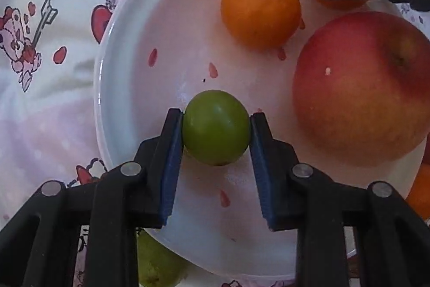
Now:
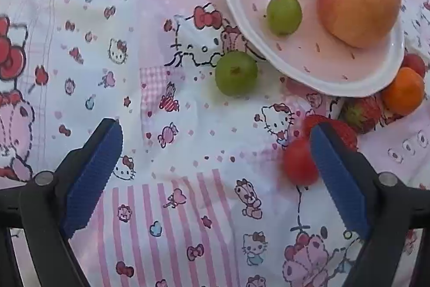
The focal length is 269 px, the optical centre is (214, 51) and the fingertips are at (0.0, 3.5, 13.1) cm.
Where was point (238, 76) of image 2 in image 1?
[159, 282]
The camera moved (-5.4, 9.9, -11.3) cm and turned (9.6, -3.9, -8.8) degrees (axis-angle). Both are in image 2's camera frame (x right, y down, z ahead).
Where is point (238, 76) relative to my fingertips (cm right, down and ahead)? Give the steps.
Match in image 1: (159, 282)
Lens distortion: too large to triangulate
Estimated depth ~ 18.5 cm
Right of the camera = (x - centre x) * depth / focal length = (238 - 214) * 18.5 / 269 = 1.7 cm
Down from the camera = (y - centre y) * depth / focal length = (76 - 51) * 18.5 / 269 = 1.7 cm
Offset = (right, down, depth) - fingertips = (1.7, 1.7, 18.5) - (0.0, 3.5, 13.1) = (1.7, -1.8, 5.4) cm
Between the fingers? no
